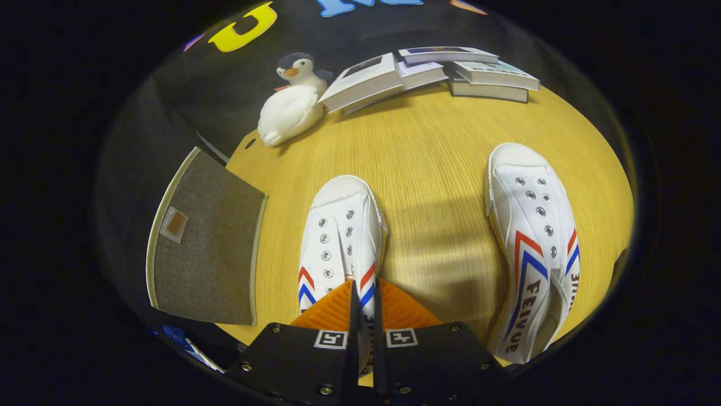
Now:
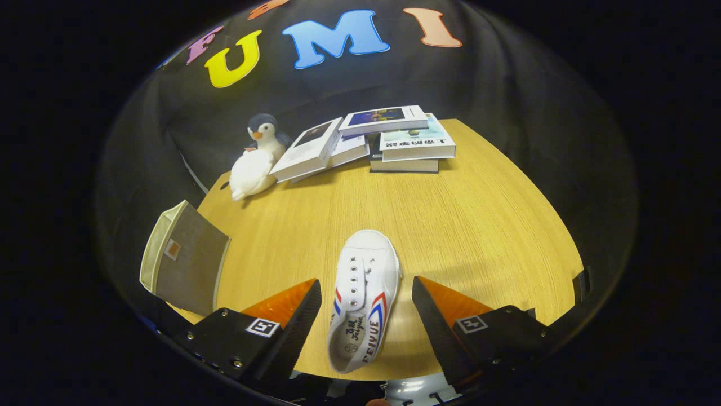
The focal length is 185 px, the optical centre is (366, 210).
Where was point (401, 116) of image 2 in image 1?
[465, 51]
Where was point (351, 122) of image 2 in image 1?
[411, 52]
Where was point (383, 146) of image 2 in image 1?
[468, 69]
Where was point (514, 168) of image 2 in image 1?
[576, 116]
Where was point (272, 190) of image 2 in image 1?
[320, 126]
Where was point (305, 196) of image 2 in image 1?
[376, 122]
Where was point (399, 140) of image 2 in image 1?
[481, 67]
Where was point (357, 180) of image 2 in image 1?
[442, 103]
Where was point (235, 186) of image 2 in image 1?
[268, 129]
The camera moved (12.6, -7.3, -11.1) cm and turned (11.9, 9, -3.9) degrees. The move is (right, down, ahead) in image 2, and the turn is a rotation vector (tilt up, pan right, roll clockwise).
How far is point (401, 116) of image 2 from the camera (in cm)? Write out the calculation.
Same point in image 1: (465, 51)
Lens distortion: too large to triangulate
Depth by eye ≈ 43.8 cm
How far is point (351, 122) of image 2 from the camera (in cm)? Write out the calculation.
Same point in image 1: (411, 52)
Lens distortion: too large to triangulate
Depth by eye ≈ 47.6 cm
